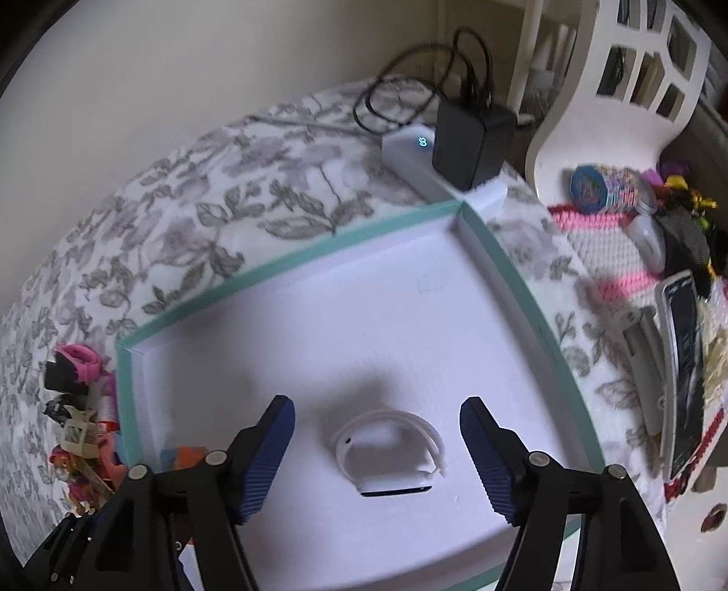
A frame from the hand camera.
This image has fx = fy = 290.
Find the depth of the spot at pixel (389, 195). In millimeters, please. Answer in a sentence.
From the viewpoint of this photo, the spot at pixel (389, 195) is 240 mm away.
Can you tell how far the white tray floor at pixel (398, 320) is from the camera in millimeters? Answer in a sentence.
The distance between the lens and the white tray floor at pixel (398, 320) is 189 mm.
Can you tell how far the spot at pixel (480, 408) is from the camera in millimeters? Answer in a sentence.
The spot at pixel (480, 408) lies at roughly 95 mm from the camera.
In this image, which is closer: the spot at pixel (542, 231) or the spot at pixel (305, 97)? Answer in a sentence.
Of the spot at pixel (305, 97) and the spot at pixel (542, 231), the one nearer the lens is the spot at pixel (542, 231).
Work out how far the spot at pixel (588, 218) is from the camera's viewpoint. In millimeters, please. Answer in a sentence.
The photo places the spot at pixel (588, 218) at a depth of 236 mm.
